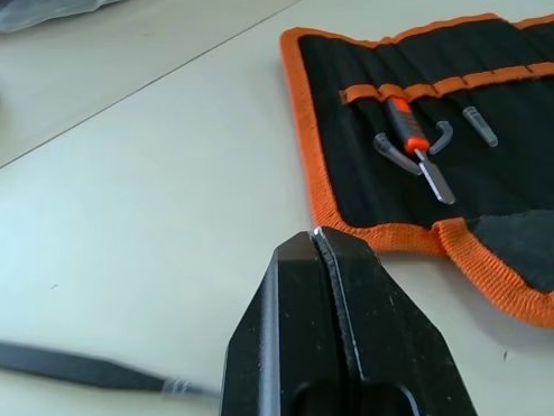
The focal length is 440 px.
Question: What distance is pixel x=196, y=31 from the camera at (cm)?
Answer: 31.3 cm

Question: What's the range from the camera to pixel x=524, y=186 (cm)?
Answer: 17.3 cm

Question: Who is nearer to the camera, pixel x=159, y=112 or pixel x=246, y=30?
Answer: pixel x=159, y=112

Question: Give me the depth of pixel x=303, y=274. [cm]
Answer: 7.4 cm

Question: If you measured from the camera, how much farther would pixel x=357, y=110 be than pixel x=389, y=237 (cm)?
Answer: 5.8 cm

